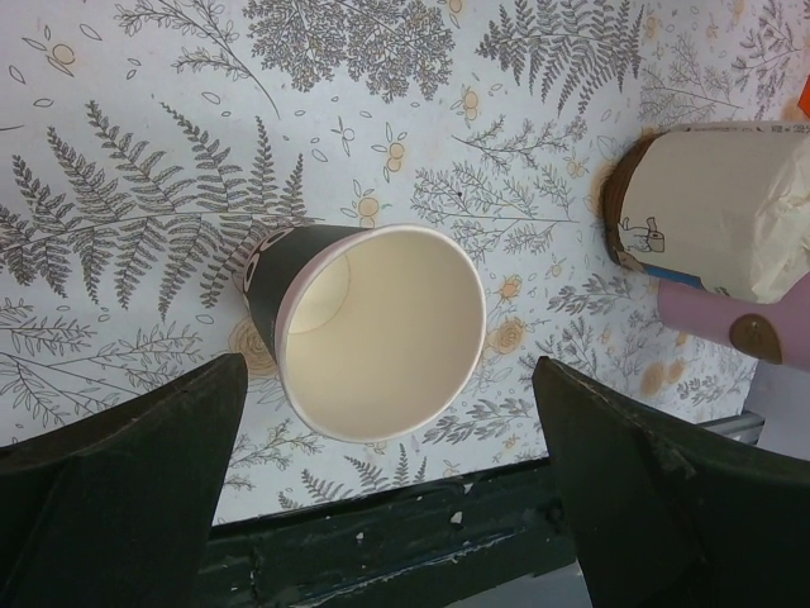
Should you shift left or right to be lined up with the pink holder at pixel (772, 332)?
right

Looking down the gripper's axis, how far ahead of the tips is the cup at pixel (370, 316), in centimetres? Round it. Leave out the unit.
9

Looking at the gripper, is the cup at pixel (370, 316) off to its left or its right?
left

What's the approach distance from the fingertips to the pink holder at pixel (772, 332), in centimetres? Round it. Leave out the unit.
15

